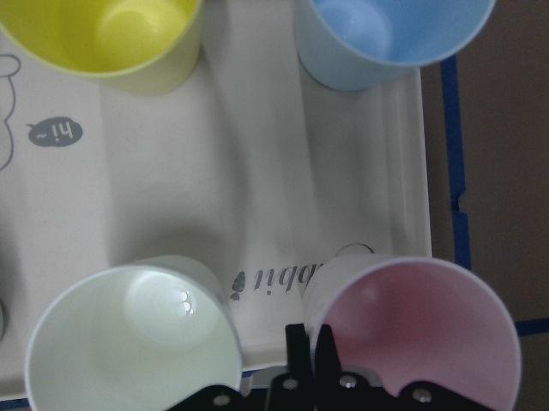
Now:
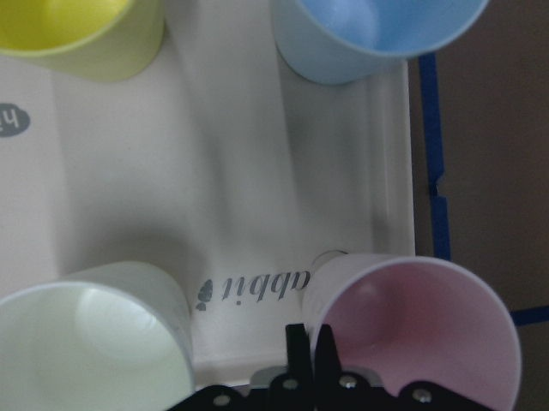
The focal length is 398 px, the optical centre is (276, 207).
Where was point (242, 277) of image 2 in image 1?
[271, 269]
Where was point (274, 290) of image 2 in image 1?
[301, 281]
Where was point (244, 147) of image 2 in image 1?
[271, 151]
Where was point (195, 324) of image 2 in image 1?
[230, 312]
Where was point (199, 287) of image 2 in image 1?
[233, 278]
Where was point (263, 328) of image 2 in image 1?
[291, 316]
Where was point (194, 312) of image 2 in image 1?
[229, 301]
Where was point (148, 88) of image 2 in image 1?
[185, 100]
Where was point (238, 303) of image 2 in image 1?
[269, 293]
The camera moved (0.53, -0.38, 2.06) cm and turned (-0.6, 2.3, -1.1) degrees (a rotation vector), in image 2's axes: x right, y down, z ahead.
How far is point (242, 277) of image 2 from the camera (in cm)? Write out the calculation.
Match in image 1: (271, 269)
Lens distortion: small
With the camera's turn undone = (271, 269) rotated by (0.6, -2.3, 1.1) degrees = (254, 265)
Shift in x = 254 - 242 = 12 px
Pixels from centre = 254 - 276 = -22 px
Depth = (focal length * move right - pixels from centre * move ahead) / shift = (398 * 0.53 - (-22) * 2.06) / 12 = (210.94 - (-45.32)) / 12 = 256.26 / 12 = 21.4 cm
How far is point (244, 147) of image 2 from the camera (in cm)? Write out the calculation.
Match in image 1: (271, 151)
Lens distortion: small
With the camera's turn undone = (271, 151) rotated by (0.6, -2.3, 1.1) degrees = (256, 146)
Shift in x = 256 - 244 = 12 px
Pixels from centre = 256 - 276 = -20 px
Depth = (focal length * move right - pixels from centre * move ahead) / shift = (398 * 0.53 - (-20) * 2.06) / 12 = (210.94 - (-41.2)) / 12 = 252.14 / 12 = 21.0 cm
